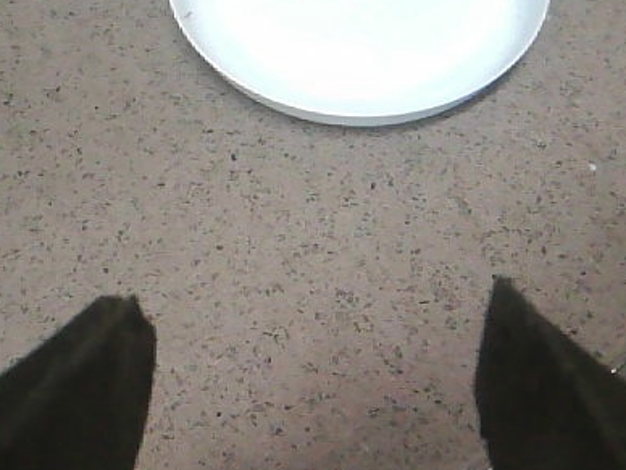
Q1. Please tell me the depth of the spot at (296, 141) as seen from the camera.
1: 346 millimetres
2: 91 millimetres
3: 177 millimetres
A1. 1: 346 millimetres

Q2. i need the depth for the spot at (131, 55)
1: 63 millimetres
2: 204 millimetres
3: 113 millimetres
4: 369 millimetres
A2. 4: 369 millimetres

Q3. What's the depth to the spot at (302, 67)?
1: 361 millimetres
2: 752 millimetres
A3. 1: 361 millimetres

